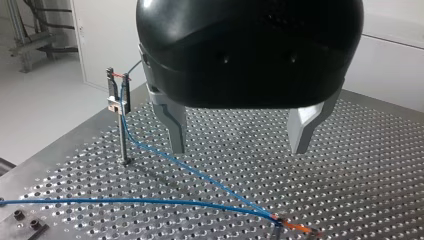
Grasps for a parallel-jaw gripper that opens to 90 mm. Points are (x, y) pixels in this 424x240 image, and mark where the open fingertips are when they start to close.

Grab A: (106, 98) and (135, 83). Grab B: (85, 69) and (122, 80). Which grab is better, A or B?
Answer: A

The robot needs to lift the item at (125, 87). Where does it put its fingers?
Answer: [[98, 82], [140, 97]]

